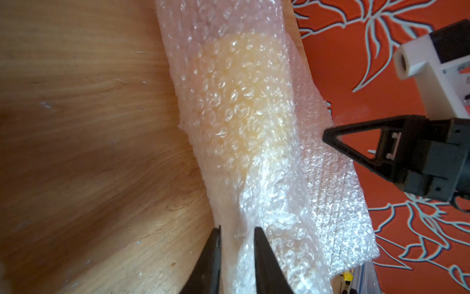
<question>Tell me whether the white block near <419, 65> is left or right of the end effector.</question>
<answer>Right.</answer>
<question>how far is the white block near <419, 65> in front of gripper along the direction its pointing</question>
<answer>0.120 m.</answer>
